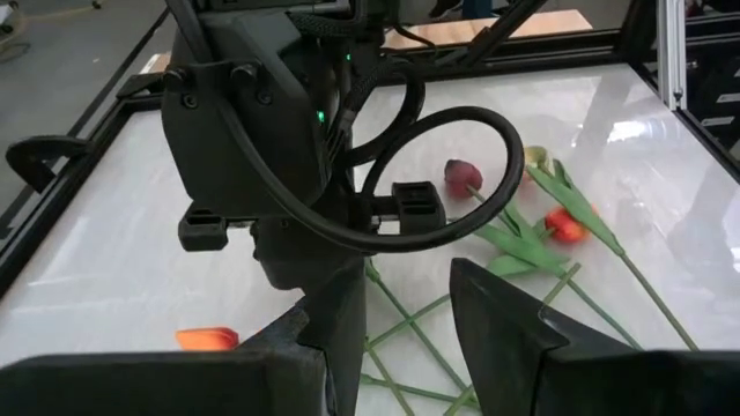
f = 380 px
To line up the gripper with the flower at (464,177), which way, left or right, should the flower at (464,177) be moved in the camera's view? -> left
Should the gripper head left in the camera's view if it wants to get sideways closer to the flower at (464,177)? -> no
